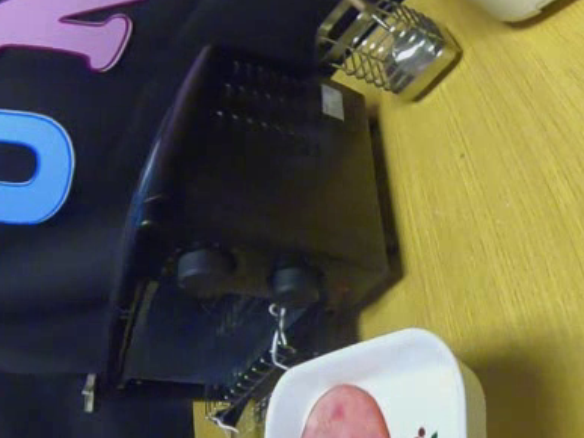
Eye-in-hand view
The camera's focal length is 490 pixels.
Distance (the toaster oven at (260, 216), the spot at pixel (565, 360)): 21 cm
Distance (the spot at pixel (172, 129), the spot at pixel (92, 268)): 82 cm
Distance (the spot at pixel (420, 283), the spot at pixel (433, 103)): 18 cm
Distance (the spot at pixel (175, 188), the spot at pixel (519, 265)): 21 cm
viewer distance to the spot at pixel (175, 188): 31 cm
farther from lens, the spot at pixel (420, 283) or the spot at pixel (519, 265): the spot at pixel (420, 283)
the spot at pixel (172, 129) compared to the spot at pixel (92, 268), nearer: the spot at pixel (172, 129)
